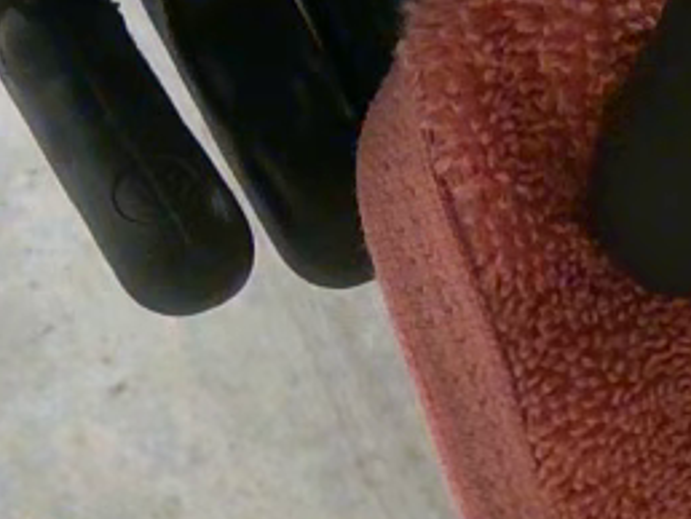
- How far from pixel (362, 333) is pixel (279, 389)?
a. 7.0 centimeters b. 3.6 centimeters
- a
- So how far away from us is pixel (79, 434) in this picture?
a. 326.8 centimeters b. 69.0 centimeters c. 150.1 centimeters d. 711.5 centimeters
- b
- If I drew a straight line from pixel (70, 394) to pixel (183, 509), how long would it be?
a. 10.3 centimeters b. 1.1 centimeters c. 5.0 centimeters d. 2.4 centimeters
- a
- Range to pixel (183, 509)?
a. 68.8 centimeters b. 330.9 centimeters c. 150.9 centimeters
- a
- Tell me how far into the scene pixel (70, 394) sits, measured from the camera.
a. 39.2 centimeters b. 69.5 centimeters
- b
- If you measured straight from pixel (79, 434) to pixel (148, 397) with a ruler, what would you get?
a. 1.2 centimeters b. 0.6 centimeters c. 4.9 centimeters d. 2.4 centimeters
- c
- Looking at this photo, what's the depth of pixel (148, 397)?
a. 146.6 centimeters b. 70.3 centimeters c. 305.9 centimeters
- b
